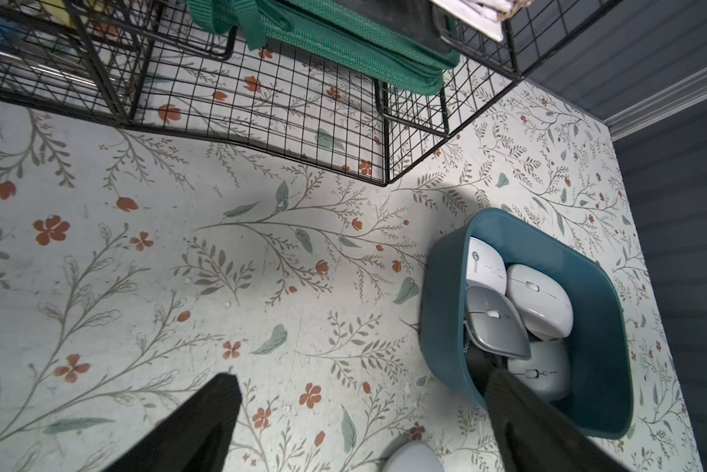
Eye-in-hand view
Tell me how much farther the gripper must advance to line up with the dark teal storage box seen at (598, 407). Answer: 4.2in.
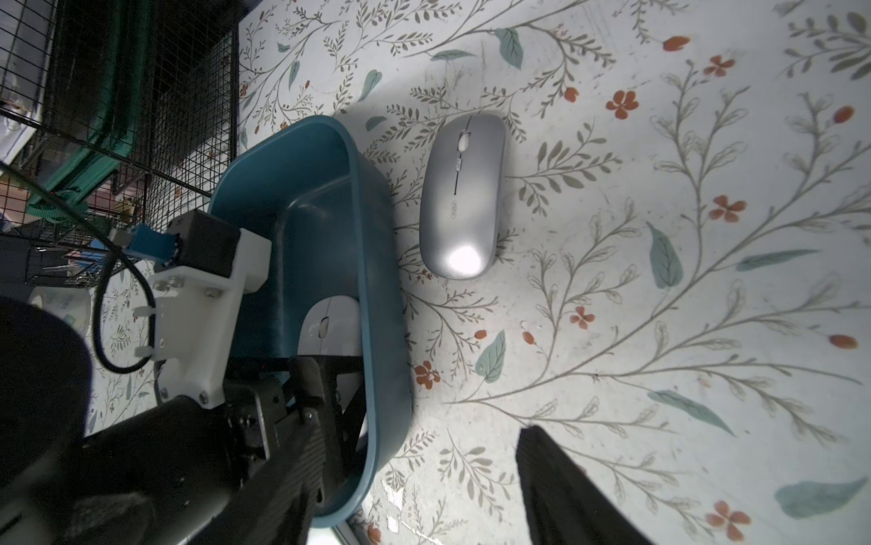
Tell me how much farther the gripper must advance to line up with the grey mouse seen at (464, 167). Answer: 5.9in.
